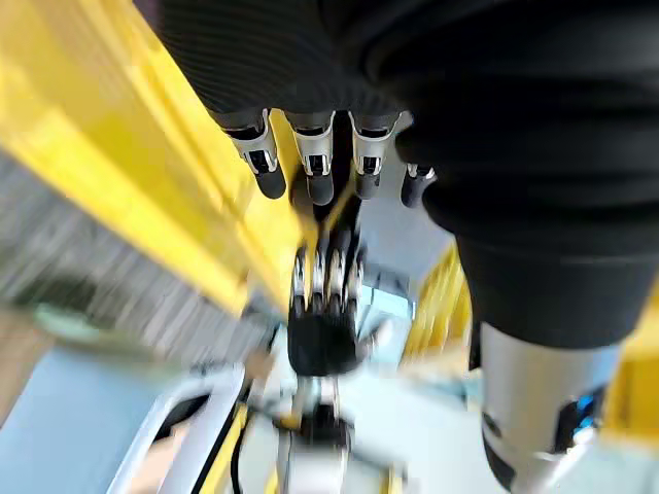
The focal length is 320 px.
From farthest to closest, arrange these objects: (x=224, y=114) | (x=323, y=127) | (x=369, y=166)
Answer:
(x=369, y=166)
(x=323, y=127)
(x=224, y=114)

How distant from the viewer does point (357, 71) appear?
5.9cm

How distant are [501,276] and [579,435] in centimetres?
4.9

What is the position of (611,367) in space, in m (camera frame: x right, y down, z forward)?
(0.057, 0.022, 0.068)

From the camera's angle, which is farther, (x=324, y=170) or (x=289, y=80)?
(x=324, y=170)

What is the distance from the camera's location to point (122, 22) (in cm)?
18.5

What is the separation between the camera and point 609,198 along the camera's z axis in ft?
0.154

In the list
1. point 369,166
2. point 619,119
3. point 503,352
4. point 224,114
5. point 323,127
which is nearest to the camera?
point 619,119

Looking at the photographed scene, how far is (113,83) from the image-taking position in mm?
215

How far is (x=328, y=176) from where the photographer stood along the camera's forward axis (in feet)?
0.581

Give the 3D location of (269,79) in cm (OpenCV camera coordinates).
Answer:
(-1.6, -4.4, 7.7)

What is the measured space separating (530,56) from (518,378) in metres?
0.065

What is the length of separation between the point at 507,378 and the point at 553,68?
2.54 inches

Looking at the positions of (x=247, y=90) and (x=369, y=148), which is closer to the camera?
(x=247, y=90)

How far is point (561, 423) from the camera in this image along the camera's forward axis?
0.250 feet

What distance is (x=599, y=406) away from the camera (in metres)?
0.073

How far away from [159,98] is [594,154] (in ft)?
0.879

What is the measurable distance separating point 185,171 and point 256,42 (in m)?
0.263

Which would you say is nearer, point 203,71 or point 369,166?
point 203,71

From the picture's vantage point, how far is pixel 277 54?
0.225ft

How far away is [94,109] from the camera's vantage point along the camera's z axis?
9.00 inches

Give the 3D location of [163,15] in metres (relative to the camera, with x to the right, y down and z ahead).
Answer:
(-0.036, -0.051, 0.066)
